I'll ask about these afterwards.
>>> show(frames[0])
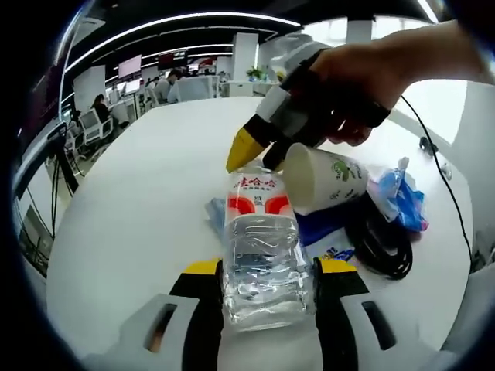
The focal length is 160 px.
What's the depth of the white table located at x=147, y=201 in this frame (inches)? 7.1
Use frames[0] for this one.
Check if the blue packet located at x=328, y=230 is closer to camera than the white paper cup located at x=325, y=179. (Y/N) N
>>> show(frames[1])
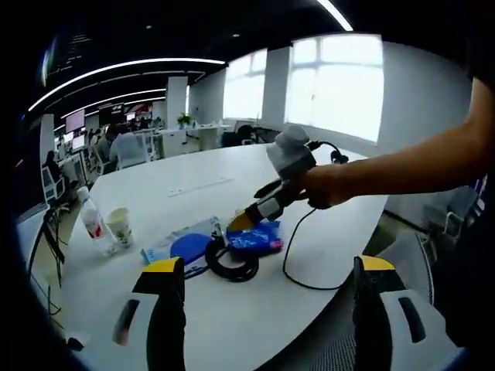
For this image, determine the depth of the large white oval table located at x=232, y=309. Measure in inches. 8.6
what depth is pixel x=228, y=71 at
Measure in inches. 146.9
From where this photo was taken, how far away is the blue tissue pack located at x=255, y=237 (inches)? 13.6
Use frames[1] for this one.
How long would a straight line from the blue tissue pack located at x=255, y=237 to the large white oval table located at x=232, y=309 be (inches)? 6.4
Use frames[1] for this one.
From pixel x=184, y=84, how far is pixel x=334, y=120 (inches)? 198.9
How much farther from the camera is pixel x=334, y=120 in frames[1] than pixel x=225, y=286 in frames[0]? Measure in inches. 86.2
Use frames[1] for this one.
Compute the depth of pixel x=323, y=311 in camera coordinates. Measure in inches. 8.8
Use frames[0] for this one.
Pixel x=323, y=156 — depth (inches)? 5.6
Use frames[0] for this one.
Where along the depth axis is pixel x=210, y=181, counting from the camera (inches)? 8.8
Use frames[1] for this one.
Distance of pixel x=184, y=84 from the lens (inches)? 169.4
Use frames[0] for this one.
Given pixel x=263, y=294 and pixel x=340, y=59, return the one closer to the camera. pixel x=263, y=294
